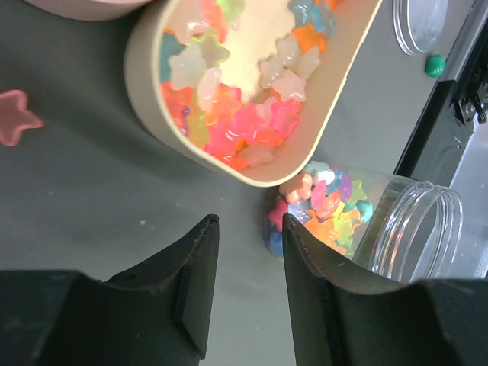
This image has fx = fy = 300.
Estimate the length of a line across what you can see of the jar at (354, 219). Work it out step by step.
Actual span ≈ 12.2 cm
Edges: (273, 202), (457, 241)
Span in pixels = √((457 − 273)² + (241 − 202)²) = 188 px
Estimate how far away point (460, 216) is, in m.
0.182
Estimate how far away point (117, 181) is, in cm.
14.6
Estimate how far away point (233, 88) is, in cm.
16.6
